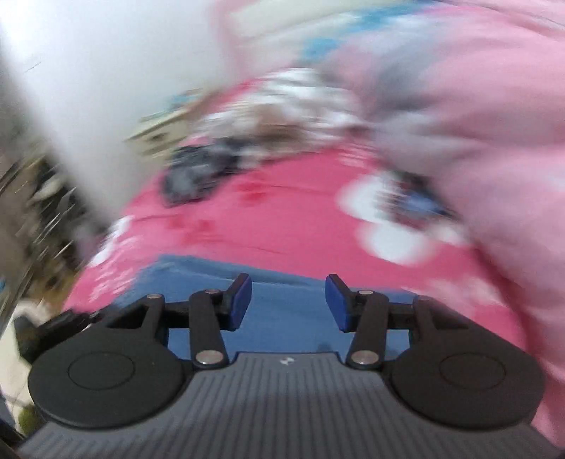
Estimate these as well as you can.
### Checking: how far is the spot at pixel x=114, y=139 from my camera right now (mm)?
around 1425 mm

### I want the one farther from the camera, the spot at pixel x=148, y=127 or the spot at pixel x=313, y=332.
the spot at pixel x=148, y=127

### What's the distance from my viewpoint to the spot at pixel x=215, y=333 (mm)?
around 69 mm

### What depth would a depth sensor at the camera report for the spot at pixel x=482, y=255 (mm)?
around 246 mm

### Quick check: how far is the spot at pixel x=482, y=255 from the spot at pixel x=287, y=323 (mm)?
around 244 mm

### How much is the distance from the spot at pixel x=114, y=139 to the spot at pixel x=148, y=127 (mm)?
around 397 mm

